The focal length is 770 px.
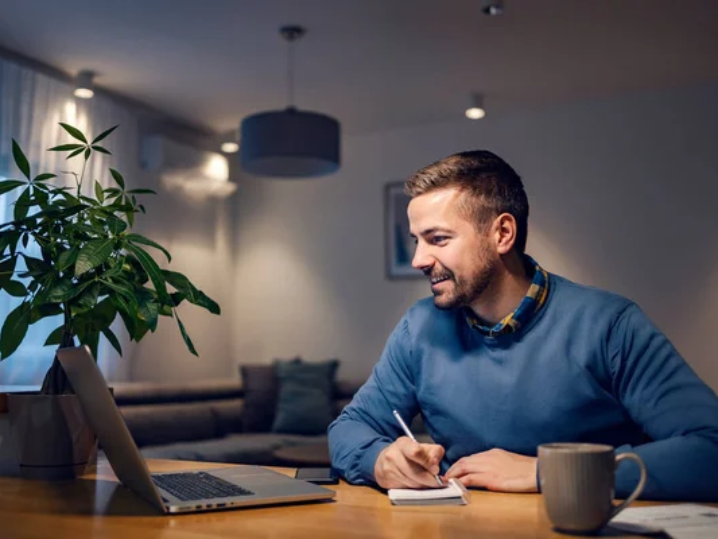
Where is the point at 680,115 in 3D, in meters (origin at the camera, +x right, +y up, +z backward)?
(2.07, 0.99, -4.98)

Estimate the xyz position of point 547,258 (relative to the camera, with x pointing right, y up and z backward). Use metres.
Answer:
(1.27, 0.08, -5.23)

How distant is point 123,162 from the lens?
16.7 ft

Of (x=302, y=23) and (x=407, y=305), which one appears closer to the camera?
(x=302, y=23)

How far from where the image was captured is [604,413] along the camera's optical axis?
146 centimetres

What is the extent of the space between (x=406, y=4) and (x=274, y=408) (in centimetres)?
276

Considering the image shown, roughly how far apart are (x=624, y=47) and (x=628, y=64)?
0.28 m

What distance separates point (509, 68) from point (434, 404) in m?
3.40

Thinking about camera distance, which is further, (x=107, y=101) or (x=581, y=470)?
(x=107, y=101)

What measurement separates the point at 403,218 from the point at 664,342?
4309mm

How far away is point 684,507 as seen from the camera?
105 cm

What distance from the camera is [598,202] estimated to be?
16.8 ft

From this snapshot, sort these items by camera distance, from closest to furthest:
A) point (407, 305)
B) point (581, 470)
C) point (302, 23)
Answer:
point (581, 470)
point (302, 23)
point (407, 305)

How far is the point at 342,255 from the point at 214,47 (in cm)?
210

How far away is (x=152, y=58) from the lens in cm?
440

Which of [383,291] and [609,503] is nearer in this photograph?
[609,503]

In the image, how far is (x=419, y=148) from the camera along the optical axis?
566cm

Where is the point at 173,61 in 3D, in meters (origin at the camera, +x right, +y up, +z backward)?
(-1.08, 1.20, -4.44)

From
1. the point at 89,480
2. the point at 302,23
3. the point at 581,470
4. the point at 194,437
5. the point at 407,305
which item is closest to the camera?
the point at 581,470

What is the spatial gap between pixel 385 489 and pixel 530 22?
3.22 meters

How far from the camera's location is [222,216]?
6.12 metres

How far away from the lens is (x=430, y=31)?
4022 millimetres

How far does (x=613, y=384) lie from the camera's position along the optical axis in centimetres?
144
